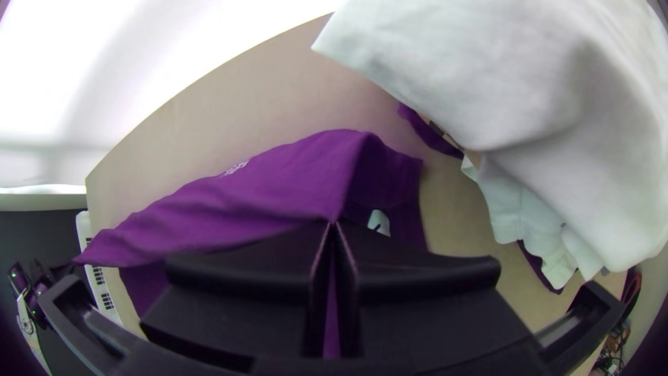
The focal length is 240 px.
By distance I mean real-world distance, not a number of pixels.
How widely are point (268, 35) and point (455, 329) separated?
29.5 centimetres

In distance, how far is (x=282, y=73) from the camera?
0.775 feet

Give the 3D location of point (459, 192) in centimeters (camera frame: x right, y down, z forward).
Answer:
(10.8, 2.8, 18.6)

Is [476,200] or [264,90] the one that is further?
[264,90]

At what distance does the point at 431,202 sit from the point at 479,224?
0.171ft

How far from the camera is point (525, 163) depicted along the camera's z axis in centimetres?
7.6

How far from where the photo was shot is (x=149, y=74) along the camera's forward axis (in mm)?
307

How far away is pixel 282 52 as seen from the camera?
23.7 centimetres

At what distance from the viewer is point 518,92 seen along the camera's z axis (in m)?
0.063

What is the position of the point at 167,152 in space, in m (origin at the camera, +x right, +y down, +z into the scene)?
(-0.243, -0.010, 0.286)

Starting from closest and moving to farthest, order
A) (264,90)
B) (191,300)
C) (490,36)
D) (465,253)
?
(191,300) → (490,36) → (465,253) → (264,90)

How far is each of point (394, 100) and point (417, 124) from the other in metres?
0.036

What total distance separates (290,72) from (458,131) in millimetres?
192

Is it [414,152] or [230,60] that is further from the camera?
[230,60]

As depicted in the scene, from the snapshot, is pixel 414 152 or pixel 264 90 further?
pixel 264 90

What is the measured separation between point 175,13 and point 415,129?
33.3 cm

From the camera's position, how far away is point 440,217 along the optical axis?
0.622 ft

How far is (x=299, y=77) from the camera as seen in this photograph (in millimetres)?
231

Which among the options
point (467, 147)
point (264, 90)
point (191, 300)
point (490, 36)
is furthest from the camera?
point (264, 90)

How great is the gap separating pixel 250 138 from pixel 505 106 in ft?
0.760

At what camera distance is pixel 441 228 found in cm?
18.9

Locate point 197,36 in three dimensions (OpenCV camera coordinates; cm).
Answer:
(-20.5, -18.5, 28.2)

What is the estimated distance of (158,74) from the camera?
12.24 inches
